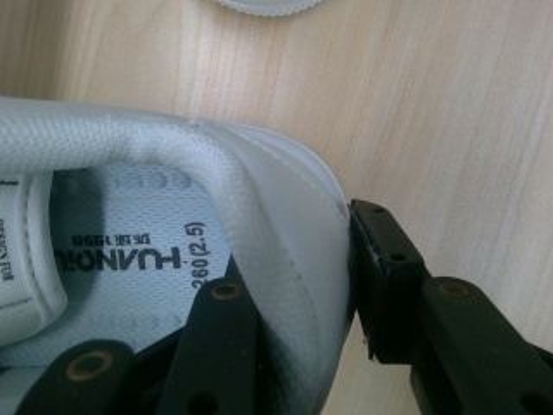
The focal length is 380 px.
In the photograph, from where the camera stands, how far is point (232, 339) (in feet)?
0.197

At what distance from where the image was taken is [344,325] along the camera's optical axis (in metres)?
0.082

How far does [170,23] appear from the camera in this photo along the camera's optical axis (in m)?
0.151

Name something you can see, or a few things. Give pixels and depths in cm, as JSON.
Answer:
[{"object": "sneaker", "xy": [132, 251], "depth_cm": 12.8}]

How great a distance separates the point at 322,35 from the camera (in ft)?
0.489

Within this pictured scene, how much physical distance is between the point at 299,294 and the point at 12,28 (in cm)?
16.7

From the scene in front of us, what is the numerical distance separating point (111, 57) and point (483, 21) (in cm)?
15.0

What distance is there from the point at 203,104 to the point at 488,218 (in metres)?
0.127

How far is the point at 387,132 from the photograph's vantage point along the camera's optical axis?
0.499ft

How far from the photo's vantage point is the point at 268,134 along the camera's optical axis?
14.4 centimetres

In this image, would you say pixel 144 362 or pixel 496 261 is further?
pixel 496 261

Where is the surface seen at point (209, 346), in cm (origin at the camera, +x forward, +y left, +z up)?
(5.9, 1.0, -2.2)

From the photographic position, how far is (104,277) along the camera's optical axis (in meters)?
0.126

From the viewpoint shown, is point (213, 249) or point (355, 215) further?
point (213, 249)

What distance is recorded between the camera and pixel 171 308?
0.128 meters

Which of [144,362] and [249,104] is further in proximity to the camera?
[249,104]

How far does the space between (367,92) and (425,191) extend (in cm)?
4.7

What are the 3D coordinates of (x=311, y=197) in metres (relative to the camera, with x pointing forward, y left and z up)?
(0.094, -0.009, 0.002)
